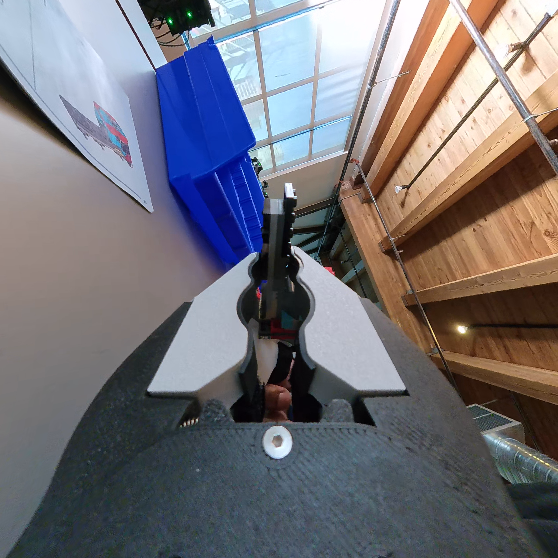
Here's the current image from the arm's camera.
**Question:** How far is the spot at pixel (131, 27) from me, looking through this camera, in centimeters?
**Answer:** 33.4 cm.

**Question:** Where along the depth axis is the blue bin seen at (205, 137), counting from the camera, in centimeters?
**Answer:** 27.7 cm.

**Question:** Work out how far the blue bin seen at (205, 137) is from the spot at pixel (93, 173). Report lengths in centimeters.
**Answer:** 17.0 cm.

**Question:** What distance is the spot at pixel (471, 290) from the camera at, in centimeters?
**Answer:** 314.2 cm.

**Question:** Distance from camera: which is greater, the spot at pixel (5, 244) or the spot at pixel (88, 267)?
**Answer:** The spot at pixel (88, 267).

